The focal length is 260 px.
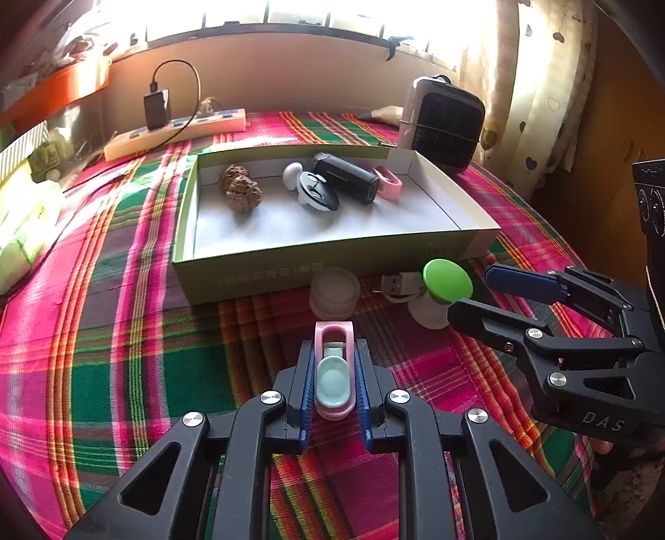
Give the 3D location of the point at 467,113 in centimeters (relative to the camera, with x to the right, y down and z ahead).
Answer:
(17.9, -22.4, 25.0)

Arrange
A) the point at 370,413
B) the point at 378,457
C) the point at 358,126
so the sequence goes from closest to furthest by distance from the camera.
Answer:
the point at 370,413, the point at 378,457, the point at 358,126

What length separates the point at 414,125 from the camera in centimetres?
27.5

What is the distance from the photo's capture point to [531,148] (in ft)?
1.936

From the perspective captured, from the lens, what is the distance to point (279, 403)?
0.243 feet

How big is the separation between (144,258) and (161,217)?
52mm

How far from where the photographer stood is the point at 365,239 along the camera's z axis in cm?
13.9

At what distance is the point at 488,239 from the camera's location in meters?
0.187

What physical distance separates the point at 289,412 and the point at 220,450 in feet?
0.087

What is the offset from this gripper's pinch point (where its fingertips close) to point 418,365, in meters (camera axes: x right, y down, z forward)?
(0.048, 0.012, 0.002)

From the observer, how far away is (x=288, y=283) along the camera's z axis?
0.479 ft

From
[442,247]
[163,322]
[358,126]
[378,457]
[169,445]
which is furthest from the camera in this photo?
[358,126]

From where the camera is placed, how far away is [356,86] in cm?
48.5

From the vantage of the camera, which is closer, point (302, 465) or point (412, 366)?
point (302, 465)

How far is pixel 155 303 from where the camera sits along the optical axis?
131mm

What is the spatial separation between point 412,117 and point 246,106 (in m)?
0.394

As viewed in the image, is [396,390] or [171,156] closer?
[396,390]

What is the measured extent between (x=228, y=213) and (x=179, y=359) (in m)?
0.123

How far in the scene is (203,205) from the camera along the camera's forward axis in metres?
0.193

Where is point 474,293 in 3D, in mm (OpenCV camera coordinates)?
(110, 9, 176)

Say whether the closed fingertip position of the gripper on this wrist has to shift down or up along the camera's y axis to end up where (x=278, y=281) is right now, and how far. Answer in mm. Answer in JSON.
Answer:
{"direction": "up", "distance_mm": 35}

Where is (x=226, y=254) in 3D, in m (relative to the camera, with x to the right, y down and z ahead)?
(-0.051, -0.013, 0.115)

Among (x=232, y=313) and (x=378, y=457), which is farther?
(x=232, y=313)

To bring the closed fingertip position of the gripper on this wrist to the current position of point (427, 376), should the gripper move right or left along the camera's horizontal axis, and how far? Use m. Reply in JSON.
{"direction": "right", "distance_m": 0.053}

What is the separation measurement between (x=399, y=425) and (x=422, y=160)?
10.71 inches

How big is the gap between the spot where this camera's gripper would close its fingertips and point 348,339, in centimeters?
2.1

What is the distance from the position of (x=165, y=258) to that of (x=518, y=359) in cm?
21.7
